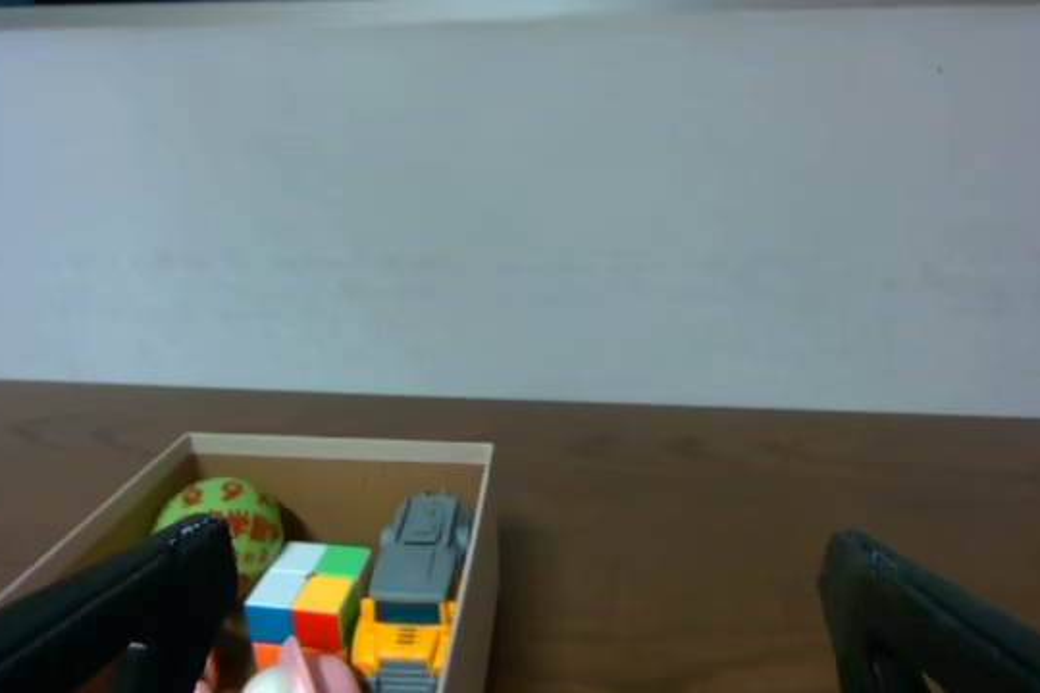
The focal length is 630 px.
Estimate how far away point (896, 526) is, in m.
0.443
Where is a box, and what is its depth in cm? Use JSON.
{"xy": [338, 480], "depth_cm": 36.6}
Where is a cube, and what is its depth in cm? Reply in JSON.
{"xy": [328, 599], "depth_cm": 30.4}
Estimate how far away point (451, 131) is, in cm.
53.9
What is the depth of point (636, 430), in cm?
57.9
